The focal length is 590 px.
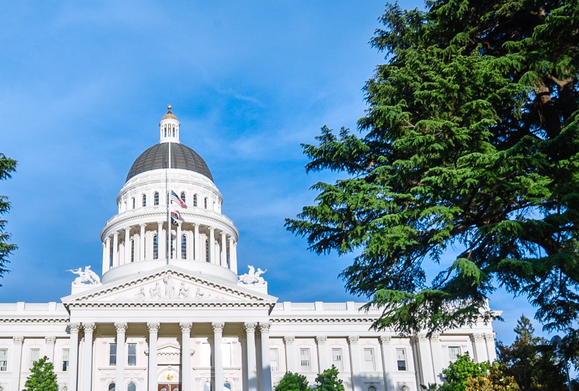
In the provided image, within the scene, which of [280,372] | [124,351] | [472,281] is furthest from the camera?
[280,372]

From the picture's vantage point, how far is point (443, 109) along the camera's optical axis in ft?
56.9

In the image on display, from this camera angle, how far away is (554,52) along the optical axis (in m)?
18.1

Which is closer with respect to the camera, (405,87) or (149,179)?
(405,87)

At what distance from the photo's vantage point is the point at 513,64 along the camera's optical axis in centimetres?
1775

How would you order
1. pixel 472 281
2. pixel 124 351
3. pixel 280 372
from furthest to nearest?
pixel 280 372, pixel 124 351, pixel 472 281

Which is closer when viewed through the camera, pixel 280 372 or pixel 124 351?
pixel 124 351

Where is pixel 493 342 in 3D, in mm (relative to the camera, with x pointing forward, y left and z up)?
(64603, -20269, -15448)

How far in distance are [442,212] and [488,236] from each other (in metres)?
1.65

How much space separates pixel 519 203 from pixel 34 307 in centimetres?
5419

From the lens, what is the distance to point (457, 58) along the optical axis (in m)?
17.3

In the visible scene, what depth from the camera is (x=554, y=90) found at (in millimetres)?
20490

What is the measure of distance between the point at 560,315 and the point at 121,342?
34.9 meters

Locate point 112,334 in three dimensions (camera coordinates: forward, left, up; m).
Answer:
(48.21, 15.11, -11.89)

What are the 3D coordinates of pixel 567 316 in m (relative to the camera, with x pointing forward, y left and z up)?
(18.16, -7.53, -3.53)

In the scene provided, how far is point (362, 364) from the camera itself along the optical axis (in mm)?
61915

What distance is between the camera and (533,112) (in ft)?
65.7

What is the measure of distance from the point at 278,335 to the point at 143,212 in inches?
759

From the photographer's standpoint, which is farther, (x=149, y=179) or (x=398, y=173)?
(x=149, y=179)

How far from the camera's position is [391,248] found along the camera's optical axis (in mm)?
15971

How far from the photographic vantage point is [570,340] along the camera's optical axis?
19234 mm

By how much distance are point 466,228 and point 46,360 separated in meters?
45.1

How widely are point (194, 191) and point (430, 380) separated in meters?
31.7
